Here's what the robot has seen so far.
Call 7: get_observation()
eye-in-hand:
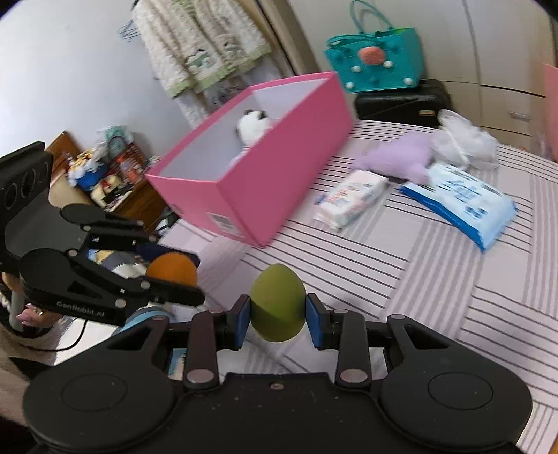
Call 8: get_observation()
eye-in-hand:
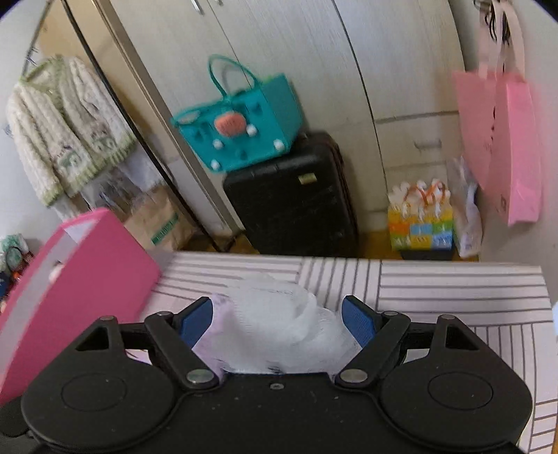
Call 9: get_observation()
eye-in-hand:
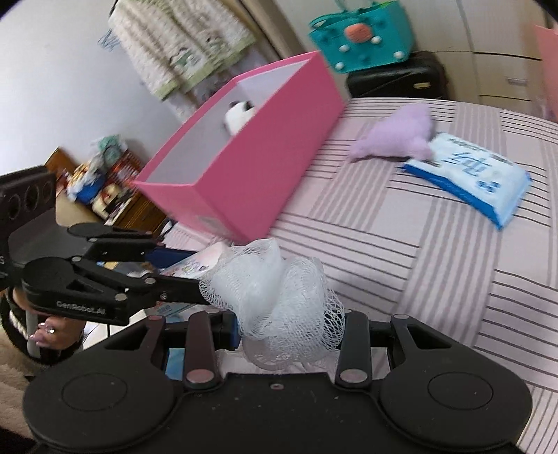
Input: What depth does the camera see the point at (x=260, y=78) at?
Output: Roughly 406 mm.
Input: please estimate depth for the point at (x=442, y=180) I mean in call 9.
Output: 205 mm from the camera.
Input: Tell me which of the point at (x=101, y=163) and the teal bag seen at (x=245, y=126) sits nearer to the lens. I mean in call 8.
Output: Closer: the teal bag seen at (x=245, y=126)
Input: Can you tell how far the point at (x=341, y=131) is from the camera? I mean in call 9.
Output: About 346 mm from the camera.
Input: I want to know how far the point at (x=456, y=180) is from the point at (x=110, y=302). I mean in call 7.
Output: The distance is about 341 mm.
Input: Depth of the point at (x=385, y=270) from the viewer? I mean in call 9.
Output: About 203 mm from the camera.
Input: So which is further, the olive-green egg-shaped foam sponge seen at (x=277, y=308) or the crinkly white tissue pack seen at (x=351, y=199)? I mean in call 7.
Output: My answer is the crinkly white tissue pack.
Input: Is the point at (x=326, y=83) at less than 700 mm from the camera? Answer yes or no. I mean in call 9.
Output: Yes.
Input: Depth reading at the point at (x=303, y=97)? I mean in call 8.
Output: About 740 mm from the camera.
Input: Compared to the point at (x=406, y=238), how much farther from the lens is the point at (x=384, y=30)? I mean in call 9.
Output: Looks like 337 mm.
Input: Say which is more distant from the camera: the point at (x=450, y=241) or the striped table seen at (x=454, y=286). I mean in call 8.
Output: Probably the point at (x=450, y=241).
